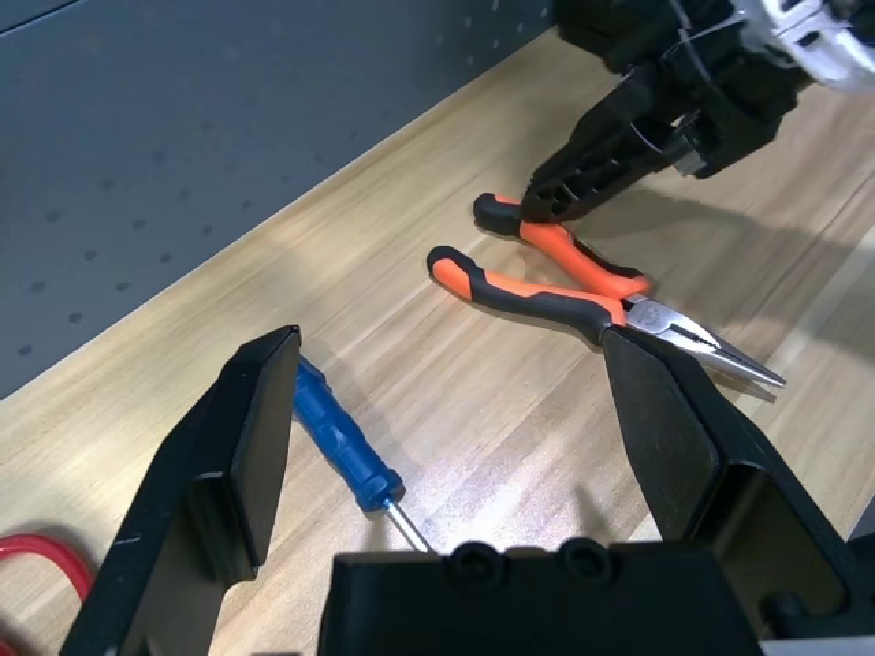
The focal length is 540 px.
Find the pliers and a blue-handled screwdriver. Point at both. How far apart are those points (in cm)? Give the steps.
Pliers: pixel (655, 319), depth ≈ 23.4 cm
Blue-handled screwdriver: pixel (343, 440), depth ≈ 21.5 cm
Offset in the image plane ≈ 14.2 cm
Depth offset = 23.4 - 21.5 = 1.9 cm
Total distance = √(offset in the image plane² + depth offset²) = √(14.2² + 1.9²) = 14.3 cm
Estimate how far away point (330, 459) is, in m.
0.219
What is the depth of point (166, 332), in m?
0.267
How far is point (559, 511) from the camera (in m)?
0.200
